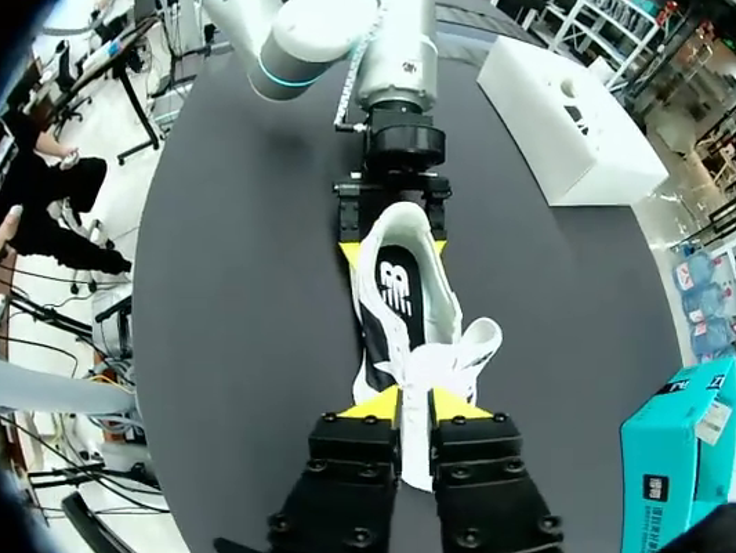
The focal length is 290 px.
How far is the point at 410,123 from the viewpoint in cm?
24.1

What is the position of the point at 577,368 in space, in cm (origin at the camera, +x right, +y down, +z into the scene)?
(30.0, 13.6, 32.6)

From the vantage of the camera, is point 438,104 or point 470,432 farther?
point 438,104

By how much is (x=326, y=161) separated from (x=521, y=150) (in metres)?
0.359

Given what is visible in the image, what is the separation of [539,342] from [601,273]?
203mm

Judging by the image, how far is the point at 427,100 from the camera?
27.3 centimetres

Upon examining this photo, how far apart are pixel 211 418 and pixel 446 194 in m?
0.387

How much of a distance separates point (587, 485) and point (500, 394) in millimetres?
244

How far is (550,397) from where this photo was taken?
0.311m

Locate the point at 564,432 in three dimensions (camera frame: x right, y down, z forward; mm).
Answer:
(264, 221, 293)

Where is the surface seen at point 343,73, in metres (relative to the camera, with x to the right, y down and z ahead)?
(-0.071, -0.424, 0.505)

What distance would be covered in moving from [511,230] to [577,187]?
141 millimetres

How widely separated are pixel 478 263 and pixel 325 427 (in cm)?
33.8

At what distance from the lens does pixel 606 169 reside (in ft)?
0.993

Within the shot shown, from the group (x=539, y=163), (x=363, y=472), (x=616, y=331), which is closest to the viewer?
(x=363, y=472)

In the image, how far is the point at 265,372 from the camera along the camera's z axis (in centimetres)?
30.8

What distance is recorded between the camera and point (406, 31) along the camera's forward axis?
0.812 ft

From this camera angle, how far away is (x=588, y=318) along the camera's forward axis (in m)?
0.354

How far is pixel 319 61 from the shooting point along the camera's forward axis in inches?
10.06

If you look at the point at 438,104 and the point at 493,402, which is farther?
the point at 438,104

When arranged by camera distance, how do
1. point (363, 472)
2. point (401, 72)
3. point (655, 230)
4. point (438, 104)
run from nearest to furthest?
point (363, 472) < point (401, 72) < point (438, 104) < point (655, 230)

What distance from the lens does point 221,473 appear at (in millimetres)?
259

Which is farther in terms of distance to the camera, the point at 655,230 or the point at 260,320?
the point at 655,230
